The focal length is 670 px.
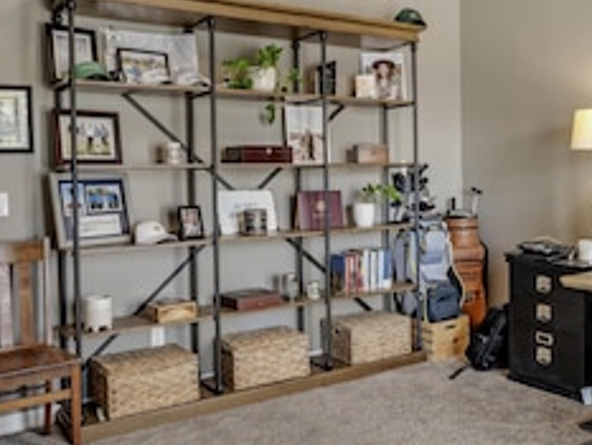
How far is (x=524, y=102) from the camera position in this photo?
4.53 meters

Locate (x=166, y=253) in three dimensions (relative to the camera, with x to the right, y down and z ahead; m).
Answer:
(-0.70, 0.16, 3.99)

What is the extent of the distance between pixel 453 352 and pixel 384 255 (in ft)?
2.66

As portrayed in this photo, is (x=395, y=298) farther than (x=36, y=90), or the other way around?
(x=395, y=298)

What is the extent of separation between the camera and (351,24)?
12.9 feet

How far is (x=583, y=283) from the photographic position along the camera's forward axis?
10.8 feet

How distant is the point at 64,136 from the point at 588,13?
3175 mm

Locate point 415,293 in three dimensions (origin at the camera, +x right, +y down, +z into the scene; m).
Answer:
(0.82, 0.46, 4.46)

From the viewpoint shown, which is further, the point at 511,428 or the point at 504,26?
the point at 504,26

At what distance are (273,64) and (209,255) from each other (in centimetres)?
118

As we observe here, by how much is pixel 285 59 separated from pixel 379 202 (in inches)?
44.9

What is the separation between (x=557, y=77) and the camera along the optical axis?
4.27m

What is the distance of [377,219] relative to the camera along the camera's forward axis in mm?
4541

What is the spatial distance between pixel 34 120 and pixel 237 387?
5.75 feet

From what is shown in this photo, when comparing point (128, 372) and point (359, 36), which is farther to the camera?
point (359, 36)

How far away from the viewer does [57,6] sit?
11.6 ft

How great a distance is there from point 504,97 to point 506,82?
0.11 metres

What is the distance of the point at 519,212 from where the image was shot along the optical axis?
15.2 feet

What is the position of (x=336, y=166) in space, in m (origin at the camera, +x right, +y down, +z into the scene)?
(0.29, -0.37, 4.34)

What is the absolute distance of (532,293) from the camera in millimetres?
3905

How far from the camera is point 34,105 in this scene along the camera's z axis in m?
3.61
